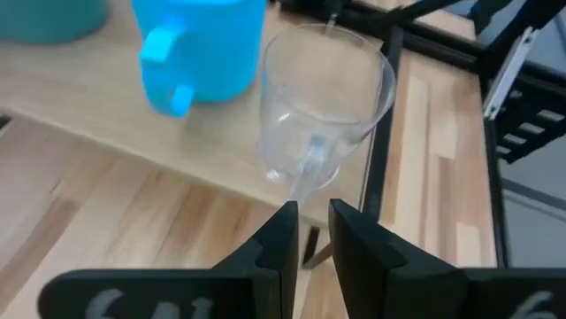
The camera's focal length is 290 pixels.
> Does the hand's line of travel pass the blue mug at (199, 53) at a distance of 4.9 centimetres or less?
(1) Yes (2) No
(2) No
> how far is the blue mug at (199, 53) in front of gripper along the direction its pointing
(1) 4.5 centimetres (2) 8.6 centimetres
(2) 8.6 centimetres
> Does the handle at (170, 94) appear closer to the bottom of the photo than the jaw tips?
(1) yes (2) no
(2) no
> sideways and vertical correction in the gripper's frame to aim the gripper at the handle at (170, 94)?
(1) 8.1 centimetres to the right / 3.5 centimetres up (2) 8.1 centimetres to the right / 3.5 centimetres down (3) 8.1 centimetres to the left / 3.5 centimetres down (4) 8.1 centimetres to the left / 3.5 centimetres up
(4) 8.1 centimetres to the left / 3.5 centimetres up
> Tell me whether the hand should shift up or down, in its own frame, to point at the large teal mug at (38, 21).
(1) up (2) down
(1) up
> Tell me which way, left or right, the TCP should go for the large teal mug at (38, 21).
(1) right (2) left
(2) left
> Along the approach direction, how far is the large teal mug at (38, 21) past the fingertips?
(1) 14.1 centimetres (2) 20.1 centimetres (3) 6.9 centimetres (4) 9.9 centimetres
(1) 14.1 centimetres
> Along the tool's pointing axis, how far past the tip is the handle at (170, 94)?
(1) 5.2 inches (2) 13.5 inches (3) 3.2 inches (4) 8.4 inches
(3) 3.2 inches
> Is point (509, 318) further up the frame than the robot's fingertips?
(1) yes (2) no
(2) no
